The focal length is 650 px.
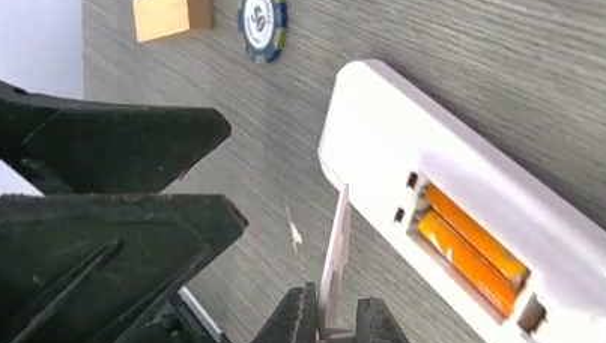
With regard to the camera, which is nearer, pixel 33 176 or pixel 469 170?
pixel 469 170

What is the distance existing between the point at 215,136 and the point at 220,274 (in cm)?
12.9

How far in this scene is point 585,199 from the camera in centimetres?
17.3

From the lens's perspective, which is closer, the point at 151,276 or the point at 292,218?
the point at 151,276

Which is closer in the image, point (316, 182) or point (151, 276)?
point (151, 276)

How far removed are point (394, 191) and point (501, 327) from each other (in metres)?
0.055

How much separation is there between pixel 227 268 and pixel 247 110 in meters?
0.095

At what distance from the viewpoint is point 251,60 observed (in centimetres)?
31.8

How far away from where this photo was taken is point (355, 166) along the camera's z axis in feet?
0.740

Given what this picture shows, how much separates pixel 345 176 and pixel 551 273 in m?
0.091

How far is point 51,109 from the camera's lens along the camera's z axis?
26.2 centimetres

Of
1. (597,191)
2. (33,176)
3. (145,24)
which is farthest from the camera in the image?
(145,24)

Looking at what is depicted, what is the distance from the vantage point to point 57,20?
0.598m

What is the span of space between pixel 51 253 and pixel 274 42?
14.2cm

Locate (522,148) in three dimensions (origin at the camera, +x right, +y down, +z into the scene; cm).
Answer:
(6.5, -0.7, 19.0)

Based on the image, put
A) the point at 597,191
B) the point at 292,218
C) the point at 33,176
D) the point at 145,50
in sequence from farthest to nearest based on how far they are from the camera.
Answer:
the point at 145,50 > the point at 292,218 > the point at 33,176 > the point at 597,191

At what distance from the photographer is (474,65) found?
0.202 metres

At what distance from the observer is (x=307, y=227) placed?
29.4cm

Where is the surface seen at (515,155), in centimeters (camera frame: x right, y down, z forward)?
(6.4, -0.5, 19.2)

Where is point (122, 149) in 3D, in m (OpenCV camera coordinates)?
(-0.073, -0.008, 0.272)

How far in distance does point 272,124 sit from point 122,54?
19.9 centimetres

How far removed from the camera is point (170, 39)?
38.9cm

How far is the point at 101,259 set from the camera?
193 mm
